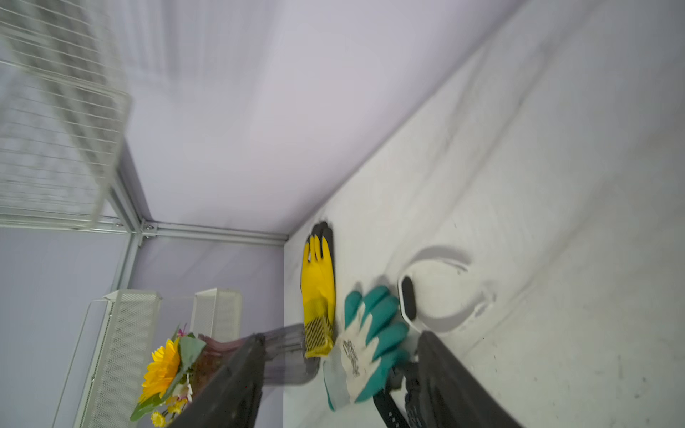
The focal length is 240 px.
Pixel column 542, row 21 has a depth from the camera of 0.203 m.
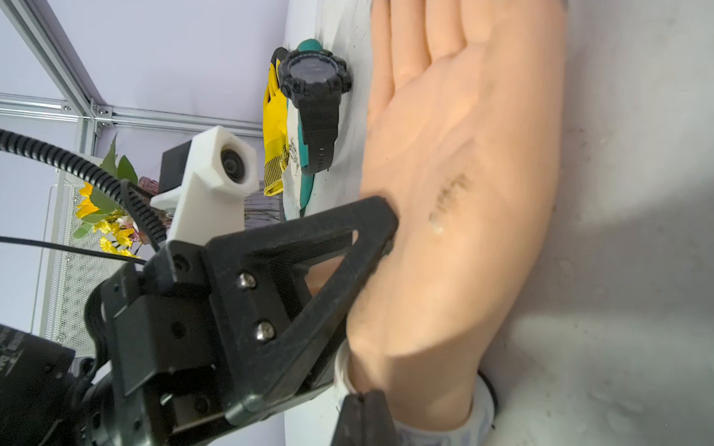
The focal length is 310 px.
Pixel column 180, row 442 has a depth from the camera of 0.102 m.
